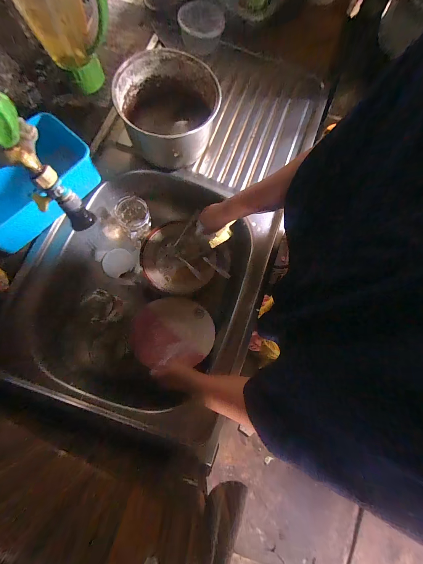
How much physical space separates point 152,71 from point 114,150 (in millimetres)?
178

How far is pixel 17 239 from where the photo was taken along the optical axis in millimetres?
452

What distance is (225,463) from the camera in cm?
109.2

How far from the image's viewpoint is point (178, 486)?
0.339m

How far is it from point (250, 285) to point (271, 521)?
45.50 inches

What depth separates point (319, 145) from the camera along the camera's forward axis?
38.0cm

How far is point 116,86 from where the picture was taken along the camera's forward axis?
456 millimetres

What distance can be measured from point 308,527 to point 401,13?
1757mm

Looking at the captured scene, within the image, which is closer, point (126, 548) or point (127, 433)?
point (126, 548)

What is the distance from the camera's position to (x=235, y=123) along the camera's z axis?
1.991 ft

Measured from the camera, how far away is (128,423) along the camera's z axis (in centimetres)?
41.2

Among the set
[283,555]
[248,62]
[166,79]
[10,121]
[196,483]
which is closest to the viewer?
[10,121]

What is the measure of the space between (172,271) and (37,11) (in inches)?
21.81

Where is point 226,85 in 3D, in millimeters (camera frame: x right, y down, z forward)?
(39, -519, 637)

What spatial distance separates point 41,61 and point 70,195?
498 mm

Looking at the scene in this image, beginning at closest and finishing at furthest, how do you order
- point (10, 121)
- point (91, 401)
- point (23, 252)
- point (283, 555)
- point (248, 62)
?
1. point (10, 121)
2. point (91, 401)
3. point (23, 252)
4. point (248, 62)
5. point (283, 555)

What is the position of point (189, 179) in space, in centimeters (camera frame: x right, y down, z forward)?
(-5.5, -24.5, 56.6)

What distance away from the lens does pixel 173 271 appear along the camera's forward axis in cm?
61.5

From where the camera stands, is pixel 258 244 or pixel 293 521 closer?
pixel 258 244

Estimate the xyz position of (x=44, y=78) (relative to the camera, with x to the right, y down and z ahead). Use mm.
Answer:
(-413, -496, 576)

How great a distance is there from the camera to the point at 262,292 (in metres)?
0.502

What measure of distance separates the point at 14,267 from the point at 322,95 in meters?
0.869

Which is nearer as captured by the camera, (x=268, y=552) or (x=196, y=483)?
(x=196, y=483)
